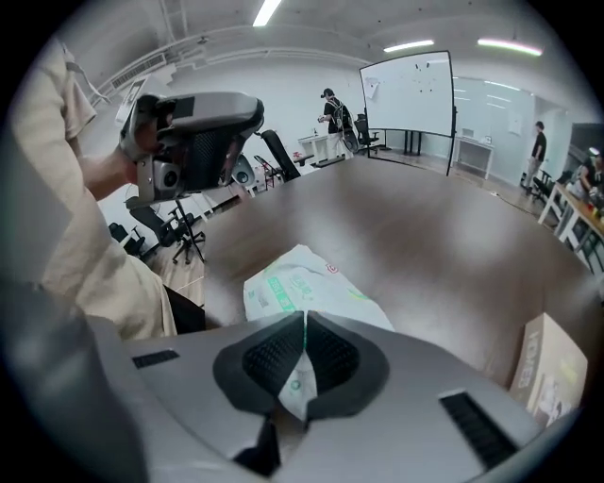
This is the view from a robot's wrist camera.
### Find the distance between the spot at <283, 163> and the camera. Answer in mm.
Maybe 1006 millimetres.

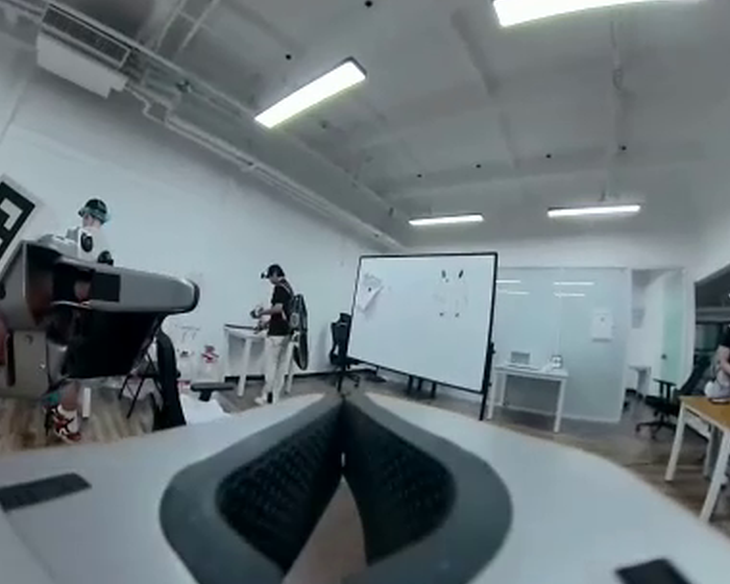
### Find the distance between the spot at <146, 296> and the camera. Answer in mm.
Maybe 176 millimetres.

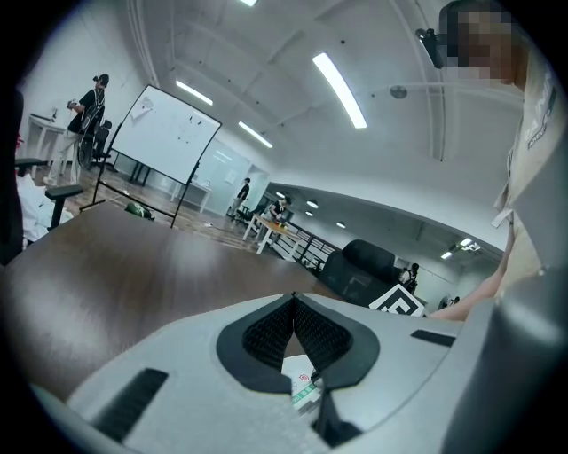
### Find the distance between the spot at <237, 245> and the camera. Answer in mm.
Maybe 2773 millimetres.

